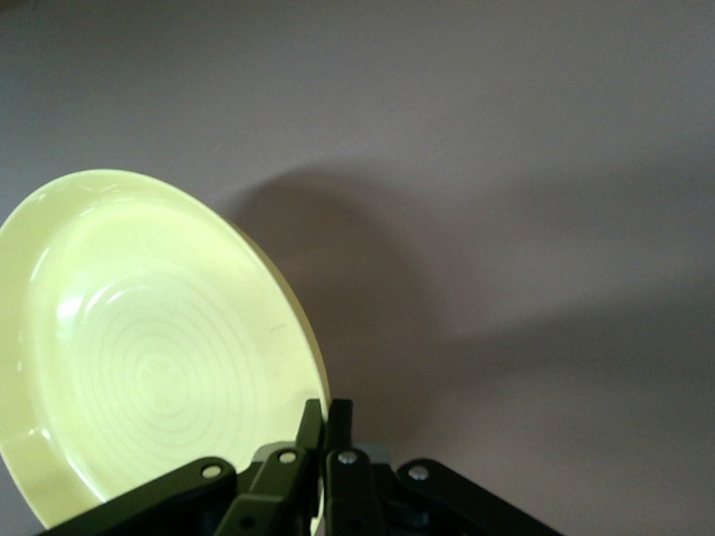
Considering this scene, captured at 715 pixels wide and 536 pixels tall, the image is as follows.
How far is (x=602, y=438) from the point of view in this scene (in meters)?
0.211

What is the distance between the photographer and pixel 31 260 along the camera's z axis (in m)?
0.177

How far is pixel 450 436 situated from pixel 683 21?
21.6 cm

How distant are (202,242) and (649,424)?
0.712 feet

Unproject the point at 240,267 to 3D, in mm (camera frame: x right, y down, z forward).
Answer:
(-44, -1, 159)

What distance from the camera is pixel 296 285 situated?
9.71 inches

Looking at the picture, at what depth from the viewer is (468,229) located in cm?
21.1

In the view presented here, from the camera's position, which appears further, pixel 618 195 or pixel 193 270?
pixel 618 195

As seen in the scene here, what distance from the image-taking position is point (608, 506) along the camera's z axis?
0.216 metres

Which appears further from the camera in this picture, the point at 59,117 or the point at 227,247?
the point at 59,117

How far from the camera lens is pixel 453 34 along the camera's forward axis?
0.197 meters

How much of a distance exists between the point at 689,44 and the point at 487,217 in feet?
0.335

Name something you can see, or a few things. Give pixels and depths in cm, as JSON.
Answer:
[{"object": "yellow plate", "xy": [145, 346], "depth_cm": 17.7}]

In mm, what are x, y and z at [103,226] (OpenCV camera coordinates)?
(-102, -17, 171)

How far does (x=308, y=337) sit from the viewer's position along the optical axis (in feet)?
0.484

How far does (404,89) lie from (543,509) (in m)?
0.228

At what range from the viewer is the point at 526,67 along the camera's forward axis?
7.50 inches

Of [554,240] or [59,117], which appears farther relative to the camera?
[59,117]
